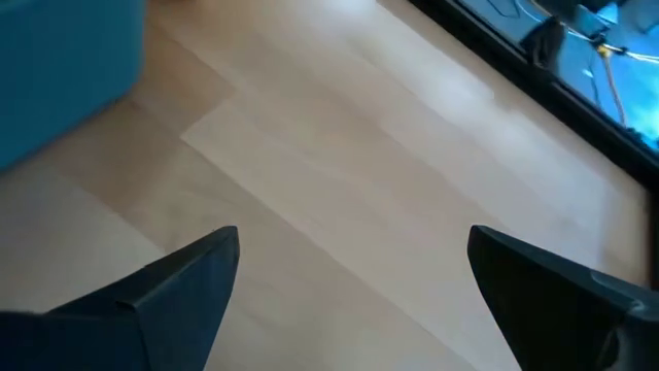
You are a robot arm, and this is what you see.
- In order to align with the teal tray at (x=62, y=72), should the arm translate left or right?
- left
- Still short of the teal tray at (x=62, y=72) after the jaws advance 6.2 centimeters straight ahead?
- no
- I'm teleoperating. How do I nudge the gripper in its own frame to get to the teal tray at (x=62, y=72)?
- left 10.7 centimeters; up 5.2 centimeters; forward 3.1 centimeters
